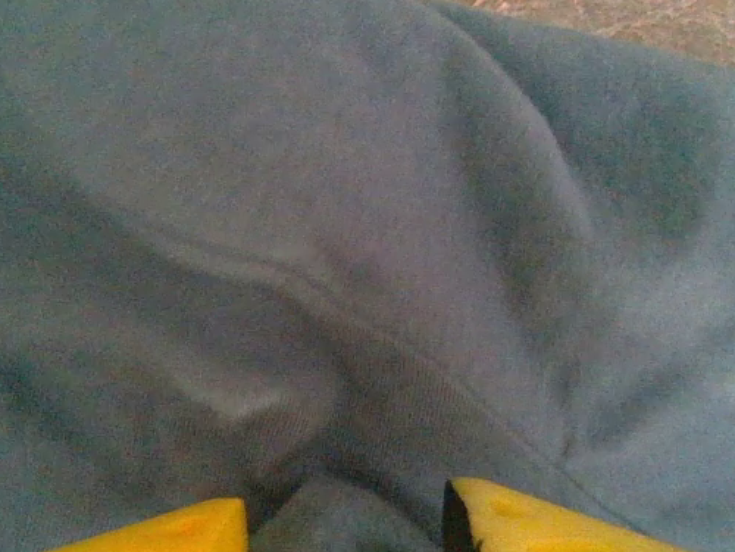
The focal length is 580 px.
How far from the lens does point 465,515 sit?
0.264 feet

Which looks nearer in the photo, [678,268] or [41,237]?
[41,237]

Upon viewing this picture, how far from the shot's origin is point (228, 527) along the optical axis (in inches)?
3.16

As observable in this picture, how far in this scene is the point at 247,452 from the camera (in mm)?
99

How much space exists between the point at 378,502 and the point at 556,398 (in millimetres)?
38

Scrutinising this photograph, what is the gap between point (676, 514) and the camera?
0.114 m

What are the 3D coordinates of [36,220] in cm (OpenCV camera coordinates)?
(-5.0, -0.8, 8.5)

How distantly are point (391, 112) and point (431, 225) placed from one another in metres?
0.020

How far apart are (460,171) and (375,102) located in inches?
0.73

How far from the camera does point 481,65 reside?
0.097 m

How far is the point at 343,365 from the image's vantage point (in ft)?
0.327

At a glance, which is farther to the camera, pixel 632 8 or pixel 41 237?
pixel 632 8

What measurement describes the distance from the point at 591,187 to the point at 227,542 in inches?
3.29

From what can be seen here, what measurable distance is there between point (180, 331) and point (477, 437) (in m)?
0.055

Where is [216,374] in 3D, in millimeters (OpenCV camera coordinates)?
(-26, 17, 98)

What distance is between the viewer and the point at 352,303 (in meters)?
0.097

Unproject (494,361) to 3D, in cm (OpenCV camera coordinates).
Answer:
(2.3, 1.5, 10.4)

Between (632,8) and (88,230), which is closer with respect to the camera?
(88,230)

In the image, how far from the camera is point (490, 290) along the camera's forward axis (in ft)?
0.336

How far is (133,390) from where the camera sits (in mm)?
96

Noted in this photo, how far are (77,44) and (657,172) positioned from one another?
0.098 m
